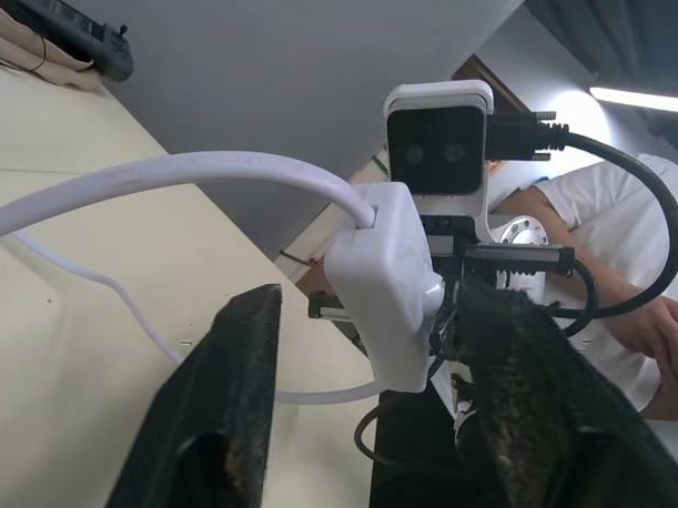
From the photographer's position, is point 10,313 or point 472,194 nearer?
point 472,194

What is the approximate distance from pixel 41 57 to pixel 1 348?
398 mm

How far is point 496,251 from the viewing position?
0.184 m

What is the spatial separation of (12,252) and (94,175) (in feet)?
0.843

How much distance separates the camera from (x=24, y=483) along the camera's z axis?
18.2cm

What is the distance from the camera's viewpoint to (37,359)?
0.229m

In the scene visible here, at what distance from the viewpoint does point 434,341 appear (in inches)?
4.79

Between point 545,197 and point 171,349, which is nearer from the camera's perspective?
point 171,349

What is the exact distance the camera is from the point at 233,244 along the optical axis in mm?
556

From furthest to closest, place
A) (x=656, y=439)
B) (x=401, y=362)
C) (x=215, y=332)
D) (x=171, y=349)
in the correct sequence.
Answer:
(x=171, y=349)
(x=401, y=362)
(x=215, y=332)
(x=656, y=439)

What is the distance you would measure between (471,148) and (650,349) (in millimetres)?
701

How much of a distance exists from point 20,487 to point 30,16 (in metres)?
0.524

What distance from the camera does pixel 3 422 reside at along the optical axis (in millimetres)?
194

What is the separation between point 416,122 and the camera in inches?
7.15

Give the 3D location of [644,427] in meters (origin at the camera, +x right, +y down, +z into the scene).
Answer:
(0.044, 0.025, 0.062)

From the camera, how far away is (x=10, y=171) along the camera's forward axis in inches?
12.80

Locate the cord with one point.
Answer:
(178,173)

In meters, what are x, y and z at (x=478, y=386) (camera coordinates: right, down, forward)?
(0.031, 0.030, 0.098)
